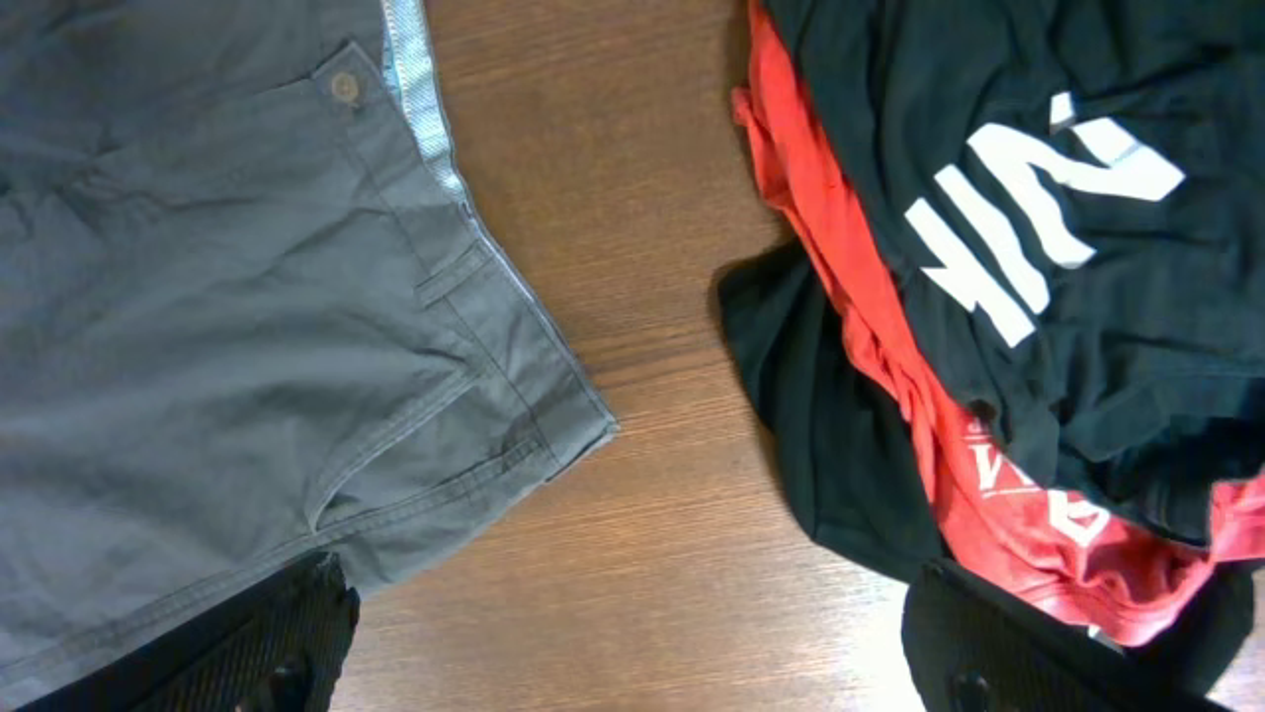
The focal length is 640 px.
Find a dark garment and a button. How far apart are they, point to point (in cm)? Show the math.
Dark garment: pixel (827, 412), depth ≈ 32.9 cm
Button: pixel (344, 88), depth ≈ 35.3 cm
Offset across the image ≈ 31.3 cm
Depth offset = 35.3 - 32.9 = 2.4 cm
Total distance = √(offset across the image² + depth offset²) = √(31.3² + 2.4²) = 31.4 cm
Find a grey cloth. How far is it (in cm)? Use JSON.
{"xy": [297, 386], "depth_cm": 36.0}
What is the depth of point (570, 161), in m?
0.348
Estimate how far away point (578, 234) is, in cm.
35.0
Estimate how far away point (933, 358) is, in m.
0.308
